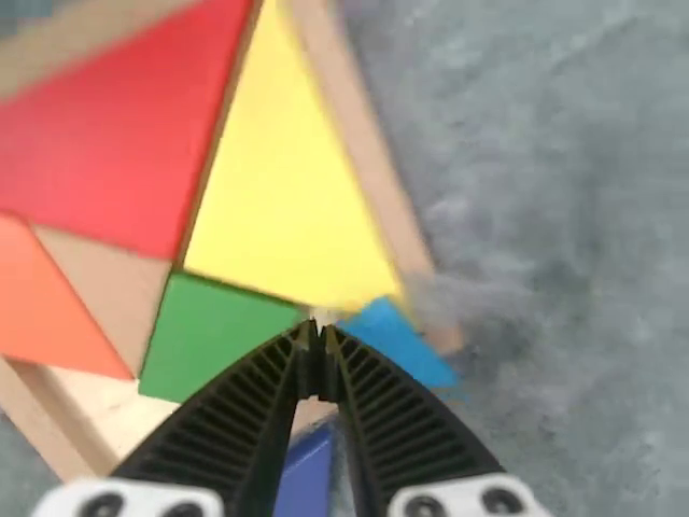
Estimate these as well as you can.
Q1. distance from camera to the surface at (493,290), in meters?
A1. 0.155

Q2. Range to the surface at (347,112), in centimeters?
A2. 12.6

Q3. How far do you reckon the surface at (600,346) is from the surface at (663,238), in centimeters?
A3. 4.0

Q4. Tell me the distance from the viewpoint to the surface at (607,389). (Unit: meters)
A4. 0.170

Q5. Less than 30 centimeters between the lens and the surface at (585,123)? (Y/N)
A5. Y

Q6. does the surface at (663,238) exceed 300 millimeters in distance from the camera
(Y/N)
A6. N

